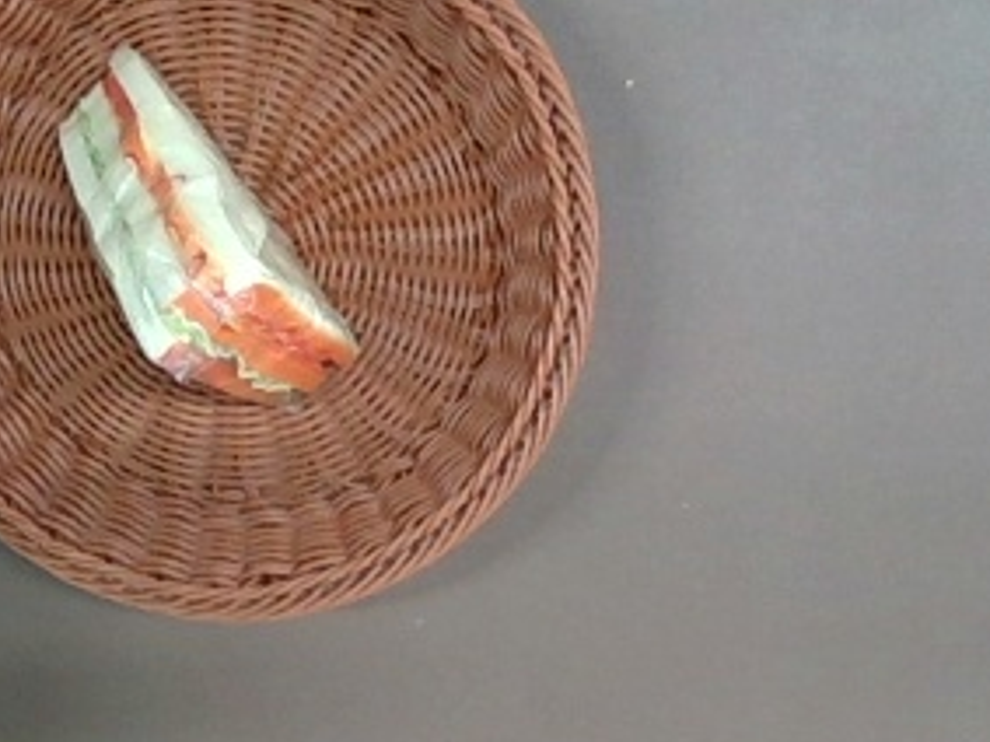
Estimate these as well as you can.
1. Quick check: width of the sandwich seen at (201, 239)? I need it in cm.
6.1 centimeters
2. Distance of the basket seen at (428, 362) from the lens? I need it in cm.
57.1 centimeters
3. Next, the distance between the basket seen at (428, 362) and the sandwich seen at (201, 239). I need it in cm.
13.6 centimeters
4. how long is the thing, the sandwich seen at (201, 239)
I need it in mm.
146 millimeters
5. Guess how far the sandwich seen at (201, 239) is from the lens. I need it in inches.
18.2 inches
